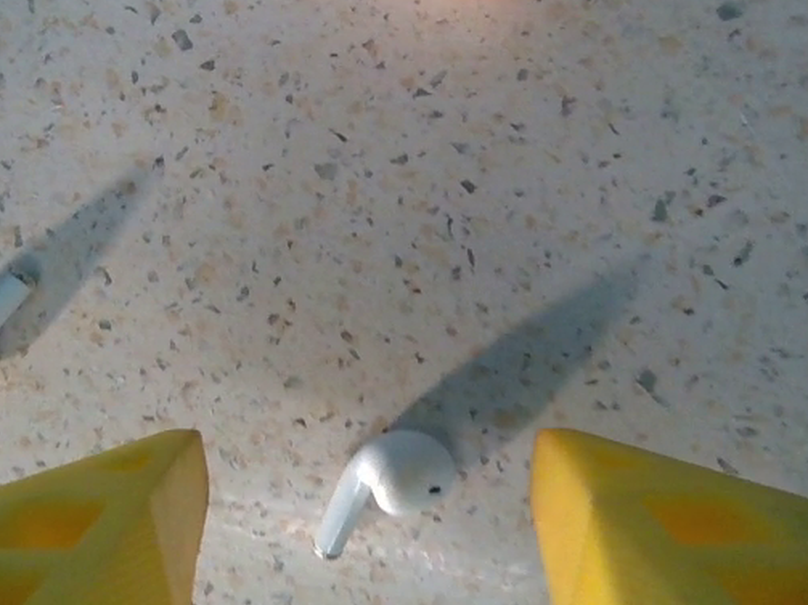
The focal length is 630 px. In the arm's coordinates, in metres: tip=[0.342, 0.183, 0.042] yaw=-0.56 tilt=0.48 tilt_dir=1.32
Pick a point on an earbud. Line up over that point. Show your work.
Earbud: at (405, 467)
Going straight down, the gripper lands at: (392, 404)
Gap right in the image ≈ 0.004 m
Gap up in the image ≈ -0.010 m
Image right, in the arm's axes = (cos(yaw), sin(yaw)) = (cos(-0.56), sin(-0.56)) = (0.847, -0.531)
Image up, in the arm's axes = (-sin(yaw), cos(yaw)) = (0.531, 0.847)
Move = gap right · image right + gap up · image up = 0.004 · (0.847, -0.531) + (-0.010) · (0.531, 0.847) = (-0.002, -0.011) m
Target = tip + move = (0.342, 0.183) + (-0.002, -0.011) = (0.340, 0.172) m
Distance to move = √((-0.002)² + (-0.011)²) = 0.011 m
Already lined up (within 0.02 m)? 0.011 < 0.02, so yes
